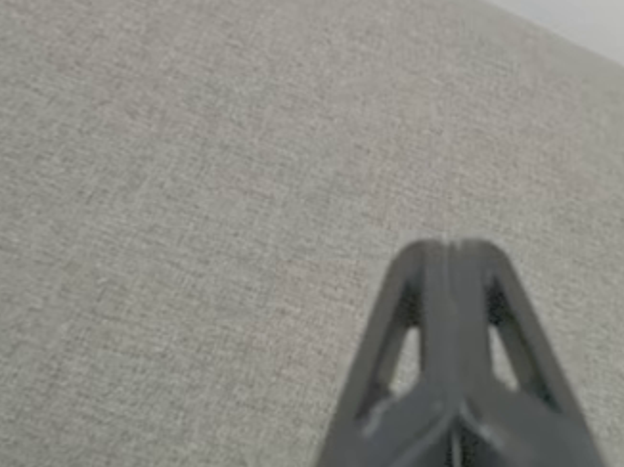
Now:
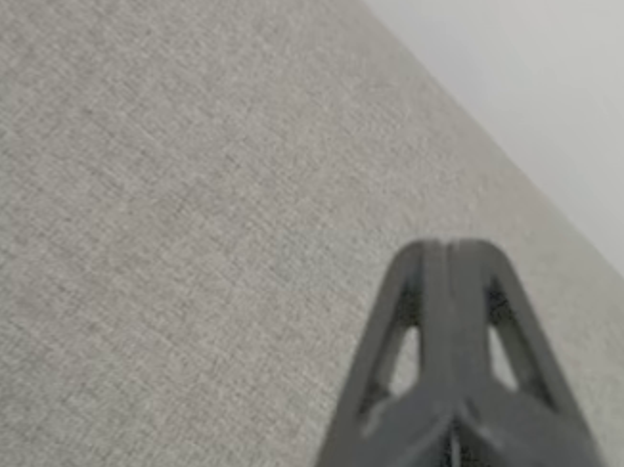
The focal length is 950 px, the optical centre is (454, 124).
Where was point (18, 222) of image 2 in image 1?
[197, 248]
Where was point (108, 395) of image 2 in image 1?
[315, 360]
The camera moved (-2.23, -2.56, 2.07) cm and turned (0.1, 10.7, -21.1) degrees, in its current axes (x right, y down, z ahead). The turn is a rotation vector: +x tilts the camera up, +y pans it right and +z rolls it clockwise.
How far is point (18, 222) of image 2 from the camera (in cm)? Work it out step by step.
Match in image 1: (197, 248)
Lens distortion: small
Without the rotation = (197, 248) rotated by (-0.1, -10.7, 21.1) degrees = (-33, 117)
Shift in y = 117 − 222 = -105 px
Pixels from centre = 117 − 124 = -7 px
Depth = (focal length × move down − pixels from centre × move ahead) / shift = (950 × (-2.56) − (-7) × 2.07) / (-105) = (-2432 − (-14.49)) / (-105) = -2417.51 / (-105) = 23.0 cm
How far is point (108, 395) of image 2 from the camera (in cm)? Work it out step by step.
Match in image 1: (315, 360)
Lens distortion: small
Without the rotation = (315, 360) rotated by (-0.1, -10.7, 21.1) degrees = (48, 272)
Shift in y = 272 − 395 = -123 px
Pixels from centre = 272 − 124 = 148 px
Depth = (focal length × move down − pixels from centre × move ahead) / shift = (950 × (-2.56) − 148 × 2.07) / (-123) = (-2432 − 306.36) / (-123) = -2738.36 / (-123) = 22.3 cm
